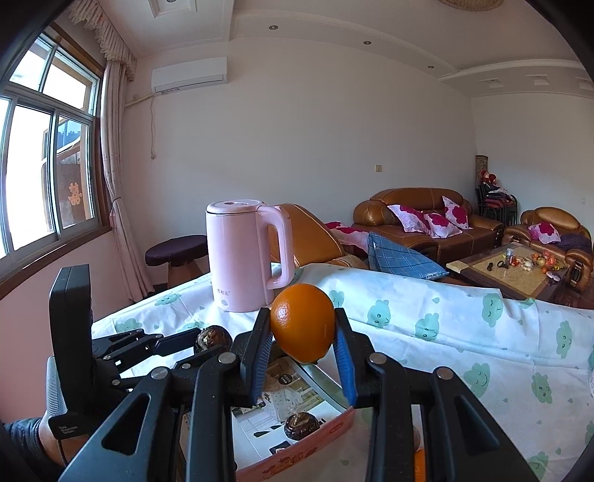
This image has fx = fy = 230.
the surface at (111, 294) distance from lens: 1.53 meters
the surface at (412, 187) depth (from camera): 2.75 meters
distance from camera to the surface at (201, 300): 0.49 meters
